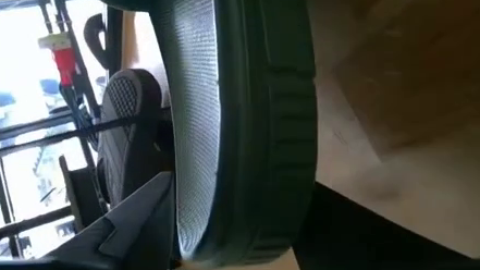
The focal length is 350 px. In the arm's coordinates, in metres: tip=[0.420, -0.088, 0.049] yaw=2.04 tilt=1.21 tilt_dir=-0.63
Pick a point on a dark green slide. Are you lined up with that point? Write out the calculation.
Dark green slide: at (242, 93)
Going straight down, the gripper lands at: (378, 134)
Offset right in the image ~ 0.006 m, after correcting for the viewing angle (in raw pixels, the point is left of the landing spot)
Offset up in the image ~ 0.043 m
Image right, in the arm's axes = (cos(yaw), sin(yaw)) = (cos(2.04), sin(2.04)) = (-0.452, 0.892)
Image up, in the arm's axes = (-sin(yaw), cos(yaw)) = (-0.892, -0.452)
Move = offset right * image right + offset up * image up = 0.006 * (-0.452, 0.892) + 0.043 * (-0.892, -0.452) = (-0.041, -0.014) m
New position = tip + move = (0.420, -0.088) + (-0.041, -0.014) = (0.379, -0.102) m
Length of the move = sqrt((-0.041)**2 + (-0.014)**2) = 0.043 m
Lined up (within 0.02 m)? 0.043 >= 0.02, so no
